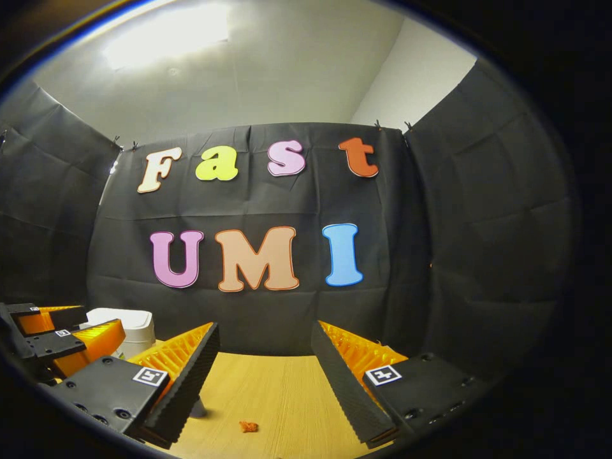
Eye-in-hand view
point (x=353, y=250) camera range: 37.8 in
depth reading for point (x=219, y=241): 36.7 in
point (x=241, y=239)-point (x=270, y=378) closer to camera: point (x=270, y=378)
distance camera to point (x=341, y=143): 45.9 in
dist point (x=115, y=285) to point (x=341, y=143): 65.2 in
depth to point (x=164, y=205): 38.3 in
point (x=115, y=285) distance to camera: 31.1 in
